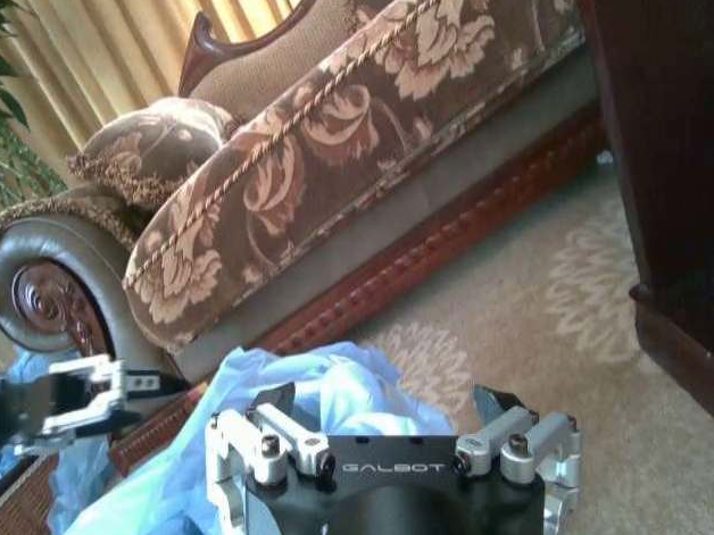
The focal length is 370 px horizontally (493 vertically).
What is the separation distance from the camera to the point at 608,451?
0.439m

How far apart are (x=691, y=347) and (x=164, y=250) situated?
840mm

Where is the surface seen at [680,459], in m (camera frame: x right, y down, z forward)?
(0.352, 0.157, 0.393)

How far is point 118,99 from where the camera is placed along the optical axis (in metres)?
2.246

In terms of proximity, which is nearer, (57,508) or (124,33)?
(57,508)

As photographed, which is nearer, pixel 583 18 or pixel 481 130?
pixel 583 18

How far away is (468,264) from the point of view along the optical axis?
917mm

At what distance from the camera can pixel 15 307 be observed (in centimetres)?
82.6

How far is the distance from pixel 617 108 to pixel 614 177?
0.517 metres

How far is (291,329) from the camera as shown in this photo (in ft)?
2.838

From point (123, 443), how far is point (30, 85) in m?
2.108

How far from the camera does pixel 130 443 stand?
929mm

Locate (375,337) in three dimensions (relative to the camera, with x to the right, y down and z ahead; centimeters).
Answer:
(4.7, 13.2, 92.2)

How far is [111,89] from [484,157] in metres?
2.345

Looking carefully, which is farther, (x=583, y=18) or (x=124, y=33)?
(x=124, y=33)

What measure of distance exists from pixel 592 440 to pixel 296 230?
1.763 feet

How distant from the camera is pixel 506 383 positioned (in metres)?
0.598

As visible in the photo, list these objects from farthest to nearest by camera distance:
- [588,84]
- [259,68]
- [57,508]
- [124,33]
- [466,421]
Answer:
[124,33], [259,68], [57,508], [588,84], [466,421]

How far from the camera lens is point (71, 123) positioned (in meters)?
2.249

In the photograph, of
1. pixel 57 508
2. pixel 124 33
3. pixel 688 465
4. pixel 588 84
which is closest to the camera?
pixel 688 465

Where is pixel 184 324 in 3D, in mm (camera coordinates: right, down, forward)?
(-360, 89, 773)

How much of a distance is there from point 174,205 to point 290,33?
3.228 ft

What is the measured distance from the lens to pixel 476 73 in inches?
25.45
